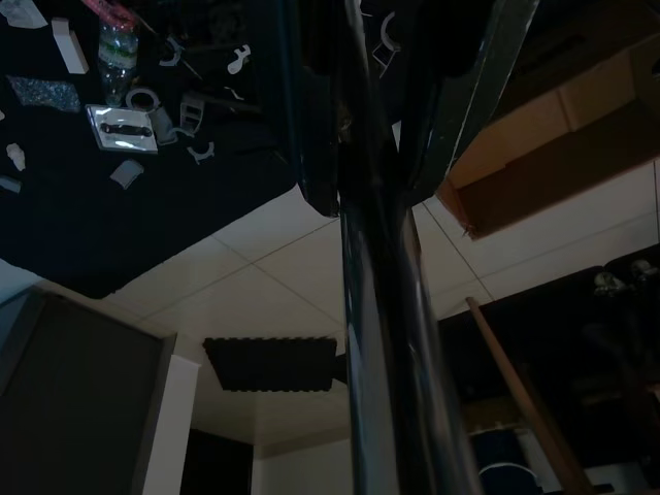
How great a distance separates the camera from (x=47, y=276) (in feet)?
4.172

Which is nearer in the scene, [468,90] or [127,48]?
[468,90]

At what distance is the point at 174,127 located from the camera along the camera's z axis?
2.902 ft

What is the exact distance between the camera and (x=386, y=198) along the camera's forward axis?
3.43 inches

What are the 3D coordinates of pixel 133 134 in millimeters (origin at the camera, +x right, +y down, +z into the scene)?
(-428, -252, 885)

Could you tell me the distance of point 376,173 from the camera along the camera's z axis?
0.090 m

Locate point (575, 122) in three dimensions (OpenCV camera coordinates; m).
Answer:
(0.555, -0.293, 0.930)

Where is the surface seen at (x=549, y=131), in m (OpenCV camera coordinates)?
(0.502, -0.276, 0.946)

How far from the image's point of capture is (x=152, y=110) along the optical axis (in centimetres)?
85.0

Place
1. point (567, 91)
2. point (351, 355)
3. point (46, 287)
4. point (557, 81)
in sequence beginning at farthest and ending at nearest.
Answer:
point (46, 287), point (567, 91), point (557, 81), point (351, 355)

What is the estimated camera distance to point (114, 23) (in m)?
0.703

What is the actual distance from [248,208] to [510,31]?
41.99 inches

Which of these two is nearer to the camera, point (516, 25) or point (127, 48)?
point (516, 25)

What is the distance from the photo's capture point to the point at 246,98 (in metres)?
0.844

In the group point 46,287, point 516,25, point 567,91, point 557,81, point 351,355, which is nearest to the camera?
point 516,25

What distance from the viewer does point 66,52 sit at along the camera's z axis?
0.744 meters

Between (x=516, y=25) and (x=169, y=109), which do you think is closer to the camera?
(x=516, y=25)

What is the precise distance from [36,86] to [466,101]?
100.2 centimetres

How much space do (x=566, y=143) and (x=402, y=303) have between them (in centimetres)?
104.9

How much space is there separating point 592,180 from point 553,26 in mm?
326

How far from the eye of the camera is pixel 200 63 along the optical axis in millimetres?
788

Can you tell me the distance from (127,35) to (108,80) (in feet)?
0.348

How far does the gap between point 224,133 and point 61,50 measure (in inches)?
12.49
